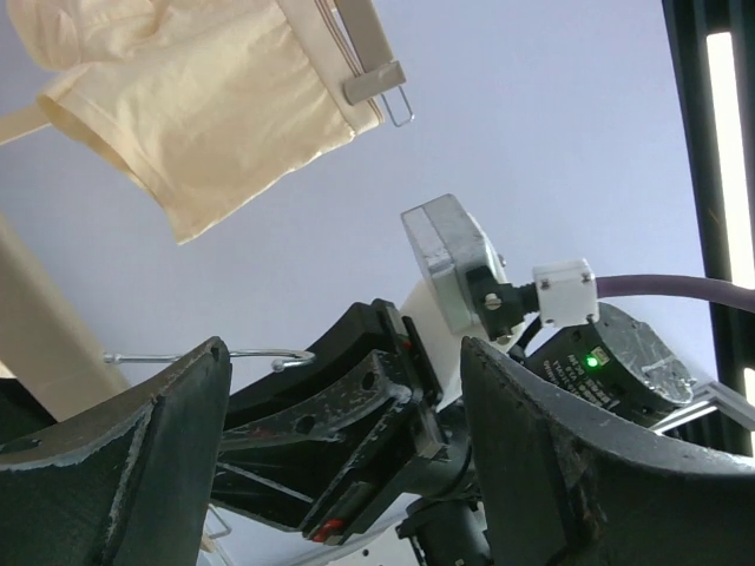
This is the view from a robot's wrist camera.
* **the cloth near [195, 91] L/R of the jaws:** Left
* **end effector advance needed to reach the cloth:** 30.7 cm
